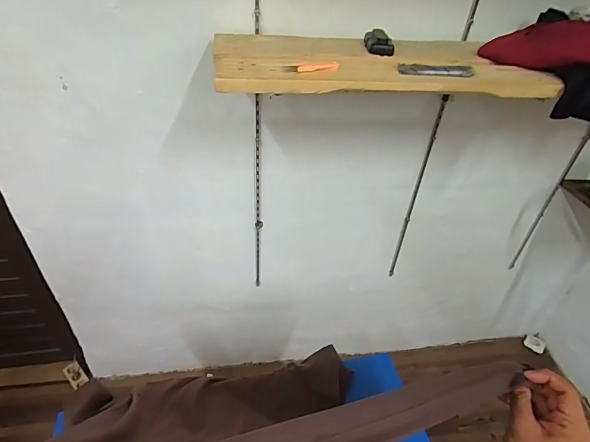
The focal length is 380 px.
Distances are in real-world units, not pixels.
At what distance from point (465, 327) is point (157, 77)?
1583 mm

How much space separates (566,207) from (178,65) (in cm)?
132.3

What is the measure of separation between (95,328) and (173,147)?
87.7 centimetres

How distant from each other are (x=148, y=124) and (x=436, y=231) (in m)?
1.024

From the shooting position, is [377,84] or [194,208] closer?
[377,84]

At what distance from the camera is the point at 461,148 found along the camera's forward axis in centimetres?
116.6

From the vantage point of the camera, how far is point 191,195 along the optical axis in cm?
113.0

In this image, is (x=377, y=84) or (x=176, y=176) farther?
(x=176, y=176)

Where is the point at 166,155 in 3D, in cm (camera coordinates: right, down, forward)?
(-34.5, -17.7, 101.4)

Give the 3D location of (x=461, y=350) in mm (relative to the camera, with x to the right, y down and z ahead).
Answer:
(805, 628, 1831)

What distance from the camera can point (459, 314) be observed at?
64.58 inches

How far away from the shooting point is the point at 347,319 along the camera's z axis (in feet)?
5.119

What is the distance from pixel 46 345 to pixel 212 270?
834 millimetres

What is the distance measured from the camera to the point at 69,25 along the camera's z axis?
2.569 feet

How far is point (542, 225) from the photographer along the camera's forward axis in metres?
1.400

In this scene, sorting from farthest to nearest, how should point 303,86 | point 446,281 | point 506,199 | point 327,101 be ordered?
point 446,281, point 506,199, point 327,101, point 303,86

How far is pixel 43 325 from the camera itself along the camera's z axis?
4.935ft

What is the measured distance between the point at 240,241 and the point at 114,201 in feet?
1.311

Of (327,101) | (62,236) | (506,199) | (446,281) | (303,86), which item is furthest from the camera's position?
(446,281)

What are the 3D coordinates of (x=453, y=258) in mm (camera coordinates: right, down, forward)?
(616, 146, 1472)

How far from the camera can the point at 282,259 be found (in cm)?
137.8

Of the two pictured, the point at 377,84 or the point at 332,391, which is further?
the point at 332,391

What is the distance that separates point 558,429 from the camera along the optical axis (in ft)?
1.388
